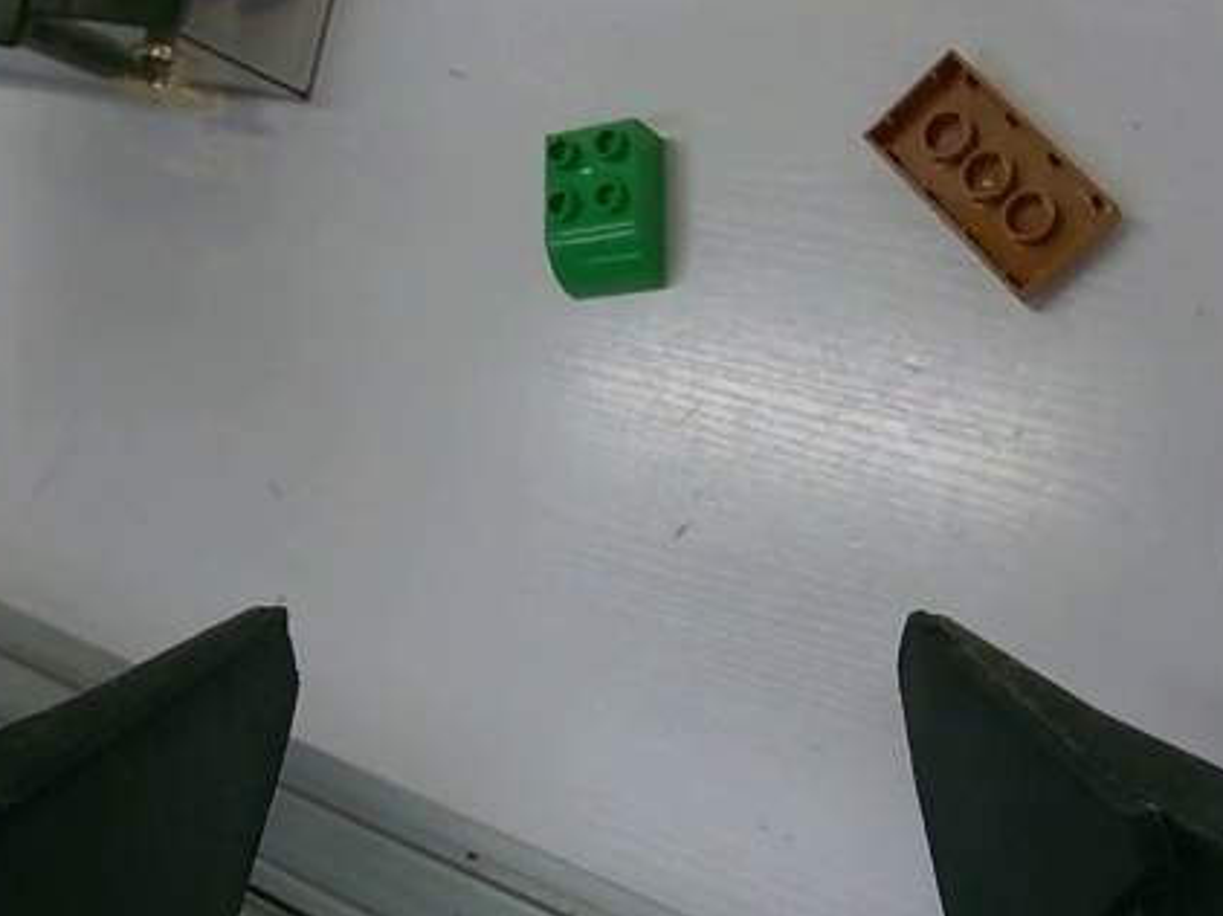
Going sideways from the left border of the picture to the brown brick at (992, 172), would the path cross the green lego at (607, 207)'s horizontal position?
Answer:
yes
Suppose the brown brick at (992, 172) gets towed away from the green lego at (607, 207). Which side of the brown brick at (992, 172) is at the front, left or right?
Answer:
right
